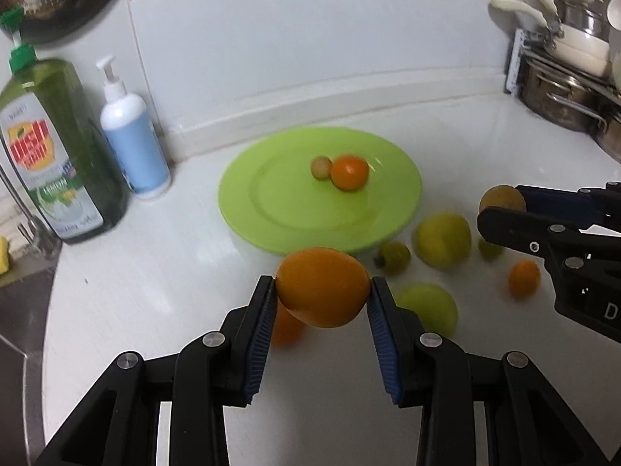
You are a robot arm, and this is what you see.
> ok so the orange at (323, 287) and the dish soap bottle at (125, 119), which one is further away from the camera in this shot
dish soap bottle
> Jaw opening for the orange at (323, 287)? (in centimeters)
3.5
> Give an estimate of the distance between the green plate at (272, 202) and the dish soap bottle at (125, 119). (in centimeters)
19.3
